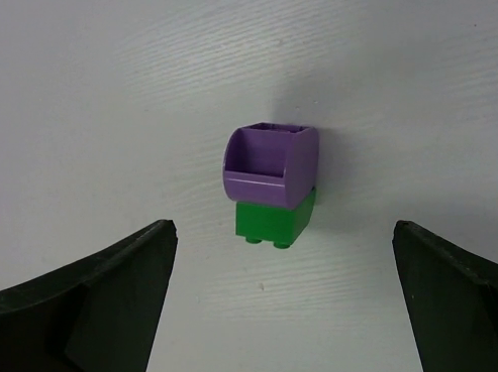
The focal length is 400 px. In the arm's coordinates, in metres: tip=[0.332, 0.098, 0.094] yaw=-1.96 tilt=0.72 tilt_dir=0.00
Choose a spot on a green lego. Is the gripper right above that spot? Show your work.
Green lego: at (280, 226)
Spot straight below the gripper: (333, 178)
Offset right in the picture ~ -0.017 m
Offset up in the picture ~ -0.017 m
Picture right, in the arm's axes = (cos(yaw), sin(yaw)) = (cos(-1.96), sin(-1.96)) = (-0.379, -0.925)
Picture up, in the arm's axes = (-sin(yaw), cos(yaw)) = (0.925, -0.379)
Move = offset right * picture right + offset up * picture up = -0.017 * (-0.379, -0.925) + (-0.017) * (0.925, -0.379) = (-0.009, 0.022) m
Goal = tip + move = (0.332, 0.098) + (-0.009, 0.022) = (0.323, 0.120) m
Distance to move = sqrt((-0.009)**2 + 0.022**2) = 0.024 m
Lined up (within 0.02 m)? 0.024 >= 0.02, so no
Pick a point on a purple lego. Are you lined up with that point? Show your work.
Purple lego: at (271, 157)
Spot straight below the gripper: (333, 178)
Offset right in the picture ~ -0.018 m
Offset up in the picture ~ 0.020 m
Picture right, in the arm's axes = (cos(yaw), sin(yaw)) = (cos(-1.96), sin(-1.96)) = (-0.379, -0.925)
Picture up, in the arm's axes = (-sin(yaw), cos(yaw)) = (0.925, -0.379)
Move = offset right * picture right + offset up * picture up = -0.018 * (-0.379, -0.925) + 0.020 * (0.925, -0.379) = (0.025, 0.009) m
Goal = tip + move = (0.332, 0.098) + (0.025, 0.009) = (0.357, 0.107) m
Distance to move = sqrt(0.025**2 + 0.009**2) = 0.027 m
Lined up (within 0.02 m)? 0.027 >= 0.02, so no
